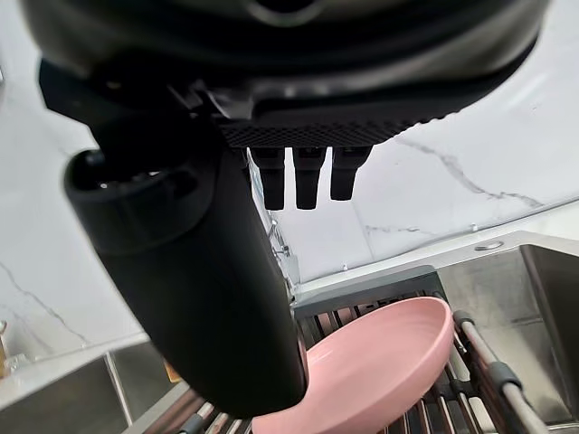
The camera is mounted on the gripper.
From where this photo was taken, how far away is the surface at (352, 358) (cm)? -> 26.8 cm
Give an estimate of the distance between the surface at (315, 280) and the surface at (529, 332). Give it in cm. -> 30.2 cm
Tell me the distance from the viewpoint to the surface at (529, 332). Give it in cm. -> 27.3 cm
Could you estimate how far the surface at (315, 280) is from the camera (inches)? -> 19.6 in
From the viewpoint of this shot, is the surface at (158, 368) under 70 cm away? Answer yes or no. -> Yes
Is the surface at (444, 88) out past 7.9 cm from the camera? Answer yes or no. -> No
